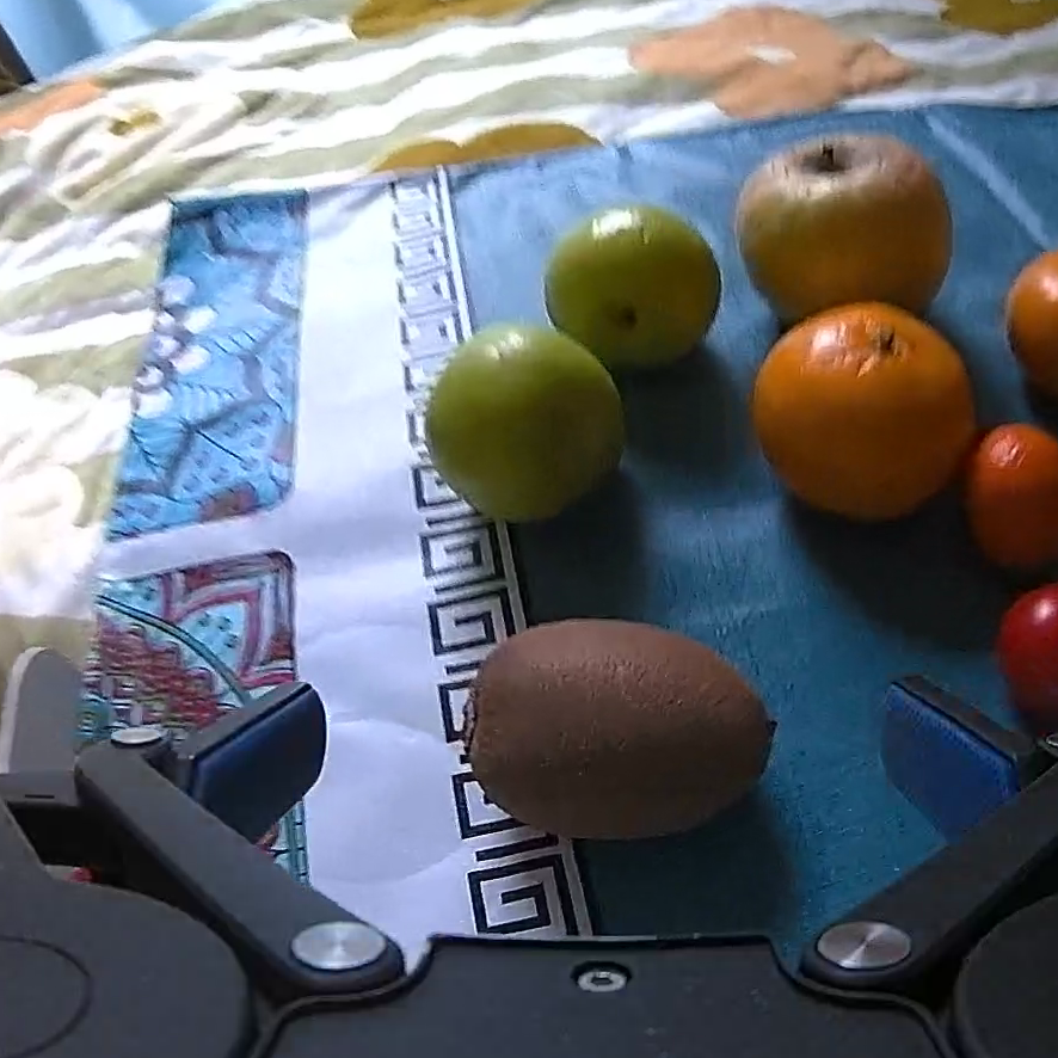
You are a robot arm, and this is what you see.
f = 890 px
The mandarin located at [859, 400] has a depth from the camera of 8.6 inches.
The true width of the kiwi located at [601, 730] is 2.6 inches.
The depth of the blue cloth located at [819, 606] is 9.1 inches.
